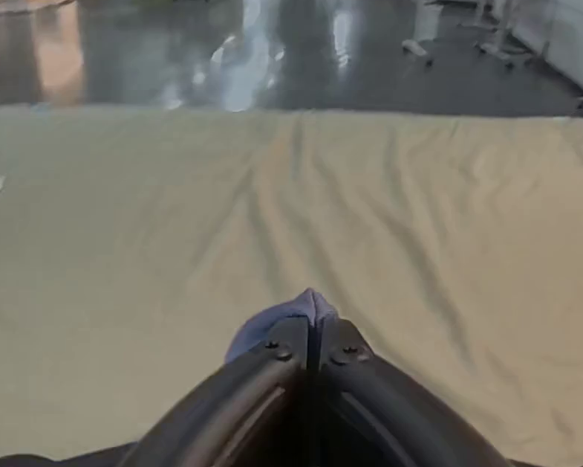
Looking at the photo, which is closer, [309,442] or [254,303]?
[309,442]

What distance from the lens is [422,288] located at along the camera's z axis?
52.9cm

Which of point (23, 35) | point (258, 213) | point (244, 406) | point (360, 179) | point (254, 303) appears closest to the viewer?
point (244, 406)

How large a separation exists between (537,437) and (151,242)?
1.756 feet

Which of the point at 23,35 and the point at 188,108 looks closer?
the point at 188,108

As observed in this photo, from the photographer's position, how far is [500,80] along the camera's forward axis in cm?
265.6

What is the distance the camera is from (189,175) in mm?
727

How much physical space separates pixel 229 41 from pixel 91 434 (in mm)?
3462

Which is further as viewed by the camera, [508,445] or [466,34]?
[466,34]

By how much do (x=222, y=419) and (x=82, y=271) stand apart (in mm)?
533

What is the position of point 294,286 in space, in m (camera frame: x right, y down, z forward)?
(0.003, 0.067, 0.533)

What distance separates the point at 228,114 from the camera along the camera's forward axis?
93.0cm

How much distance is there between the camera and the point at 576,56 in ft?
8.430

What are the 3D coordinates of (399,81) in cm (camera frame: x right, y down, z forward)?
(70.7, -97.7, 255.3)

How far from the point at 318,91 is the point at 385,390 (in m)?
2.526

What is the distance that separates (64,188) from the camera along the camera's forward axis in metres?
0.679

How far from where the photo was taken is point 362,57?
2974 mm

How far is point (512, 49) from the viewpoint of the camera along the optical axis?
10.917 feet

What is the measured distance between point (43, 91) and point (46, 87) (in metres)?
0.094

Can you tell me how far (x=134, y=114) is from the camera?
920 mm

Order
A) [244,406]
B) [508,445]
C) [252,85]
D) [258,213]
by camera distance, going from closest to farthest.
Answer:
[244,406]
[508,445]
[258,213]
[252,85]

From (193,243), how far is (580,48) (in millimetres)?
3311

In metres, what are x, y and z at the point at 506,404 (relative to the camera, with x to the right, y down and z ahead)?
(0.218, 0.193, 0.394)
